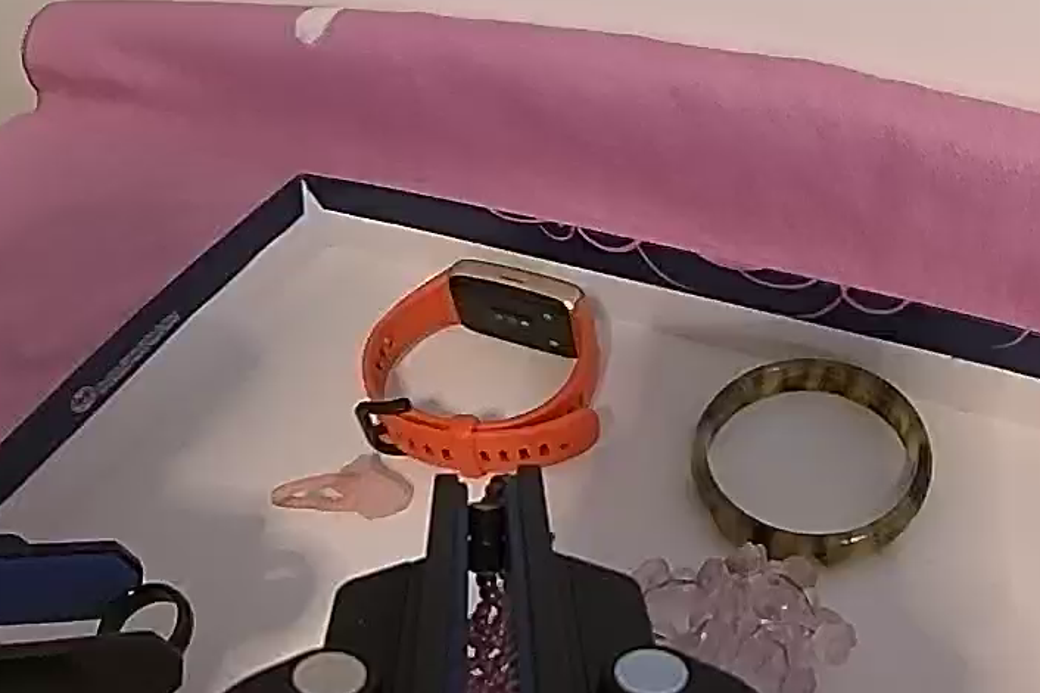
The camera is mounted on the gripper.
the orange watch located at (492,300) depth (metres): 0.265
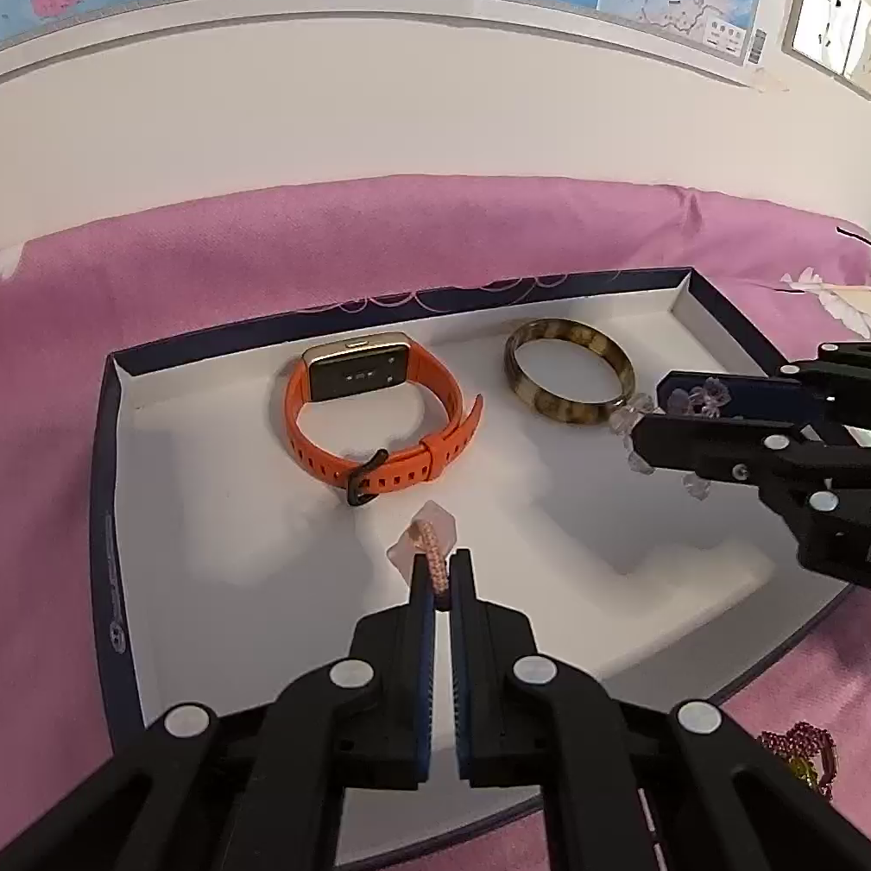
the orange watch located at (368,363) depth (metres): 0.205
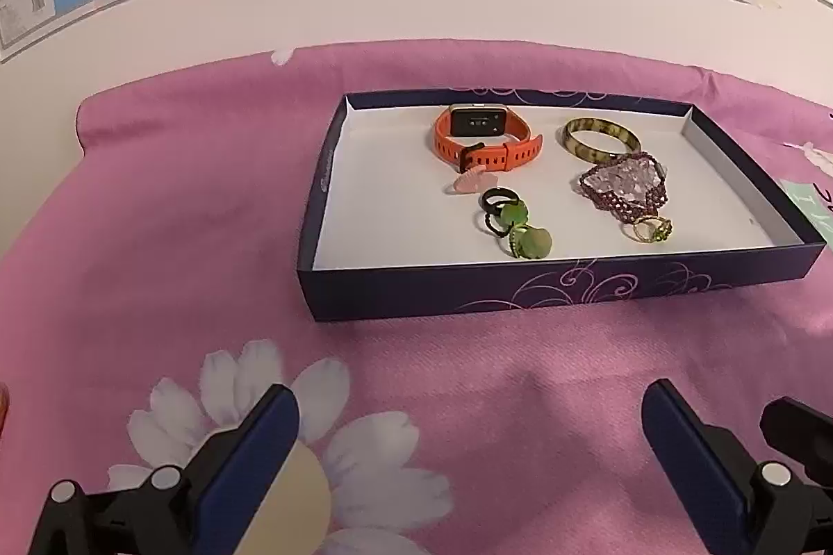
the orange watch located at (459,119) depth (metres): 0.294
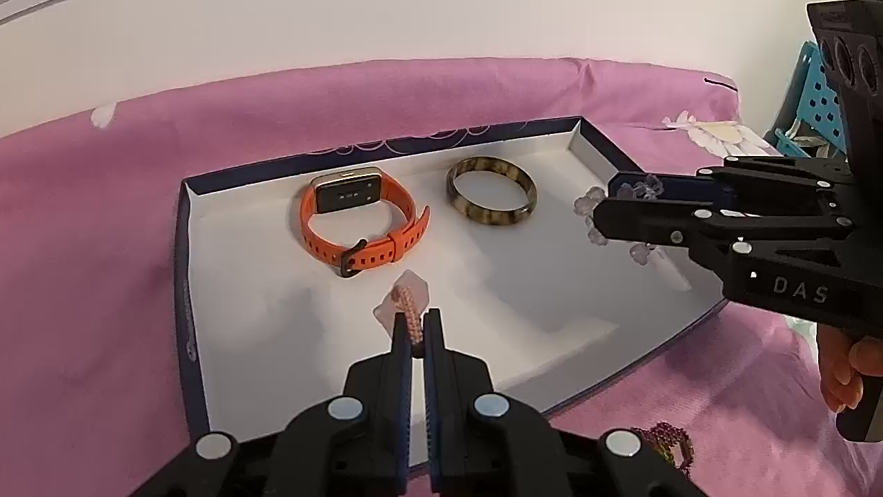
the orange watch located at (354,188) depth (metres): 0.250
